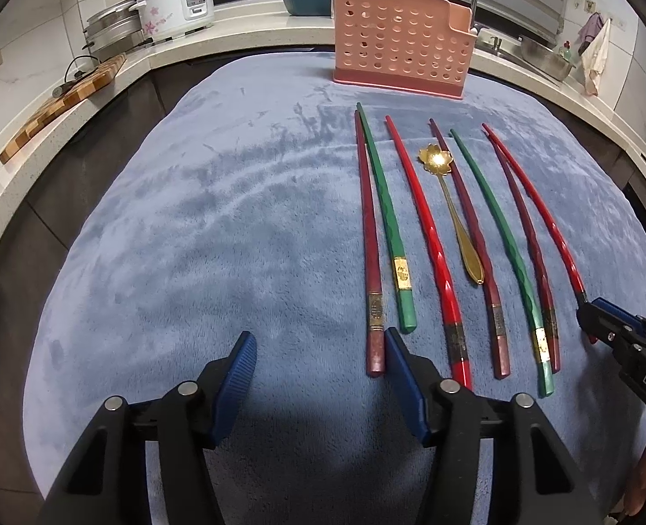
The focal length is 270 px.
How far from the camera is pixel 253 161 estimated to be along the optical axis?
0.620 ft

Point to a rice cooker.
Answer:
(175,9)

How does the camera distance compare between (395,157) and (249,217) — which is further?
(395,157)

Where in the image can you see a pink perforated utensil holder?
(399, 44)

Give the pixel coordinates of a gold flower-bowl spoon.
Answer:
(456, 216)

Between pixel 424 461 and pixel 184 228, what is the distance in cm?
17.9

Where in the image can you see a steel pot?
(113, 31)

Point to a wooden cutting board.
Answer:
[61,106]

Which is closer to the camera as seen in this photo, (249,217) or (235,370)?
(235,370)

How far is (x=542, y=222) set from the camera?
0.16 m

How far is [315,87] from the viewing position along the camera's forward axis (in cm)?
28.2

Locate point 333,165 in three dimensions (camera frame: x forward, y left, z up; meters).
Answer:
(0.185, -0.007, 0.069)

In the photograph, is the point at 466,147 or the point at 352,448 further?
the point at 466,147

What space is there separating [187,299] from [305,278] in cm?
6.2

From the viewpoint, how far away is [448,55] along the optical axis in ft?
0.79

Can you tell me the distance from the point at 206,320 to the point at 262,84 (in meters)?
0.32

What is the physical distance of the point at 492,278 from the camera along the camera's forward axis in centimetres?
13.1

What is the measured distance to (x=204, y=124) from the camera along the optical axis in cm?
23.6

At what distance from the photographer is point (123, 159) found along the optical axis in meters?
0.42

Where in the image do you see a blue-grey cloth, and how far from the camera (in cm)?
(184, 242), 14.4 cm

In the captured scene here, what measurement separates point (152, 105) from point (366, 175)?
620mm

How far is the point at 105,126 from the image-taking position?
340mm

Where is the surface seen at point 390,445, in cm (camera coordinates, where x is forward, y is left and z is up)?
(9.3, -2.9, -7.7)
